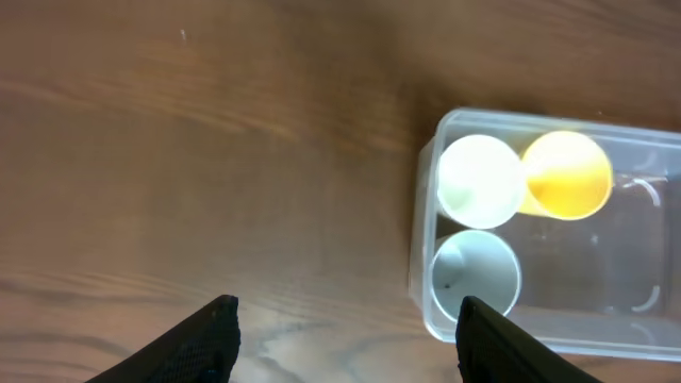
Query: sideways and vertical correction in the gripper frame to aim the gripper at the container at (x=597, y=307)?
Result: Move 27.6 cm to the right and 20.4 cm down.
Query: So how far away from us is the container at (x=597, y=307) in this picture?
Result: It's roughly 37.1 cm from the lens.
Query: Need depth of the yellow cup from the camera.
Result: Estimated at 31.1 cm.
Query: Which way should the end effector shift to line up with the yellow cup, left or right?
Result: From what I can see, right.
